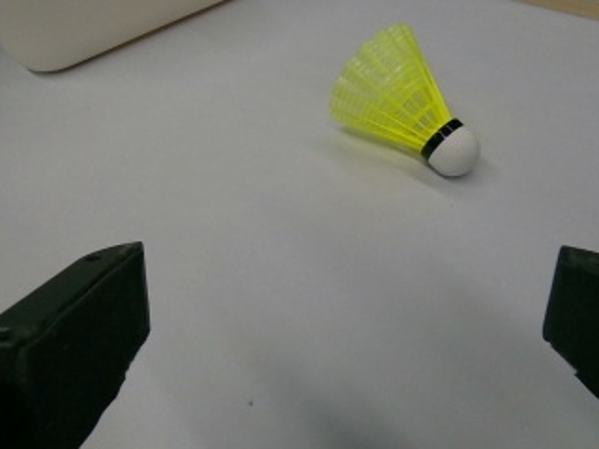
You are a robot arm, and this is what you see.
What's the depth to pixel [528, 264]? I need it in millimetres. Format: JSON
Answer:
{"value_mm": 176}
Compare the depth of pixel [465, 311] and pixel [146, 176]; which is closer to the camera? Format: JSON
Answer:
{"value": "pixel [465, 311]"}
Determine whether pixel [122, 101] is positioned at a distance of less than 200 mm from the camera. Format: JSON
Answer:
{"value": false}
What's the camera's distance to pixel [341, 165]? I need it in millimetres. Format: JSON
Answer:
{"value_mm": 230}
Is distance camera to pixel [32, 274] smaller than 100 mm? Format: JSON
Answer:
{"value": false}
